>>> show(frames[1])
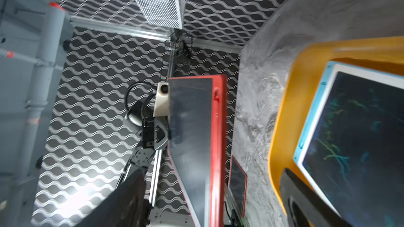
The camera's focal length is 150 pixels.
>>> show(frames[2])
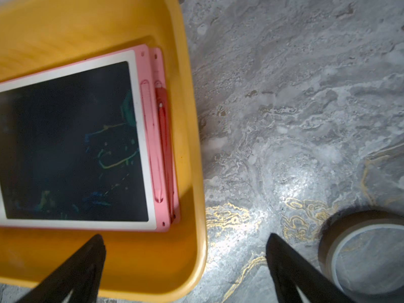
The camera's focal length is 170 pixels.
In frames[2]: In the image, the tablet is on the left.
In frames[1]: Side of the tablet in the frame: right.
